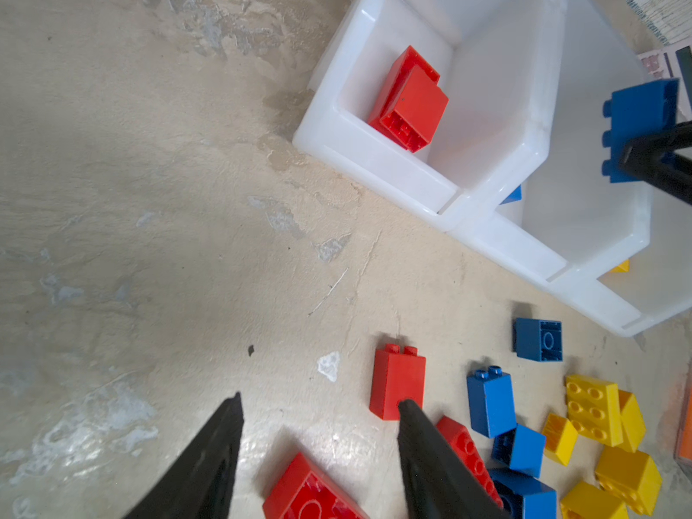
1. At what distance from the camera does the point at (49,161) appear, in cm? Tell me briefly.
Around 12.7cm.
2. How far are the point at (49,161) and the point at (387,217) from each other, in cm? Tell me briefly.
Roughly 19.8cm.
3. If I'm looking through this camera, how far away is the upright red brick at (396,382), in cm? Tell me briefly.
The depth is 19.6cm.
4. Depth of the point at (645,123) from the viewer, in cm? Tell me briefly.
17.0cm, roughly.
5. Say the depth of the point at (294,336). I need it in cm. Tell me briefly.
I'd estimate 18.0cm.
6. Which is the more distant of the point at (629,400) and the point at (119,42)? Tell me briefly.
The point at (629,400), I'd say.
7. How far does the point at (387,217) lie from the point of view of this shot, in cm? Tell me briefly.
Estimated at 22.1cm.
